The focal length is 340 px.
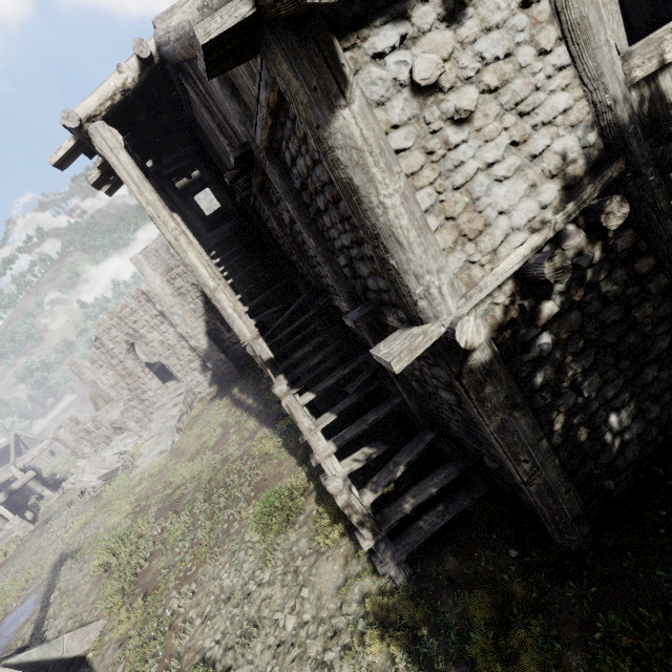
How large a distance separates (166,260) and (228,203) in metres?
32.4

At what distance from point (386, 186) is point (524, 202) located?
1519 millimetres

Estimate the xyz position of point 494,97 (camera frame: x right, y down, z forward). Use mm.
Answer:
(1473, -2227, 3133)

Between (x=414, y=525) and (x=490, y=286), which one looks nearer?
(x=490, y=286)

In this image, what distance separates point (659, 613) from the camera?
3.18 meters

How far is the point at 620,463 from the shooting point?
13.2 feet

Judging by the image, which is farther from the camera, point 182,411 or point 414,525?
point 182,411

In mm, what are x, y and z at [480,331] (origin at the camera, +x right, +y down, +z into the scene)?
(1308, -43, 3043)

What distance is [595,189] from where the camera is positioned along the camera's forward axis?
11.1 ft

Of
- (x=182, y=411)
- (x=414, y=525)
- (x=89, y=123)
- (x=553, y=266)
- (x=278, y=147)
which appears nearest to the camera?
(x=553, y=266)

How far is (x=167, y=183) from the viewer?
10.8 meters

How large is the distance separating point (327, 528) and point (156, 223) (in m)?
7.21

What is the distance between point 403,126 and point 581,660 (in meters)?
5.45

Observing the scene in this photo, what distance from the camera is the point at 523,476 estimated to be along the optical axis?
376 cm

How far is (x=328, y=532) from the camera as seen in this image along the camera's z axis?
688cm

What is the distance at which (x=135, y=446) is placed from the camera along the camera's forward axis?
2061 centimetres

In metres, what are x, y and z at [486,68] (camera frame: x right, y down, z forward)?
(1.38, -2.45, 3.08)

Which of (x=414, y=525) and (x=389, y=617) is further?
(x=414, y=525)

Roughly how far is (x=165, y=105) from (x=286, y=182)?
5.69 meters

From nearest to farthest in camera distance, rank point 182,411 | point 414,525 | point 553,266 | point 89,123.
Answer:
point 553,266, point 414,525, point 89,123, point 182,411

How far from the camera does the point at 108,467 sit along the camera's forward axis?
20078mm

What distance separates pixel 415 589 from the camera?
5.05 m

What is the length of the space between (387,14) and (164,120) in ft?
26.4
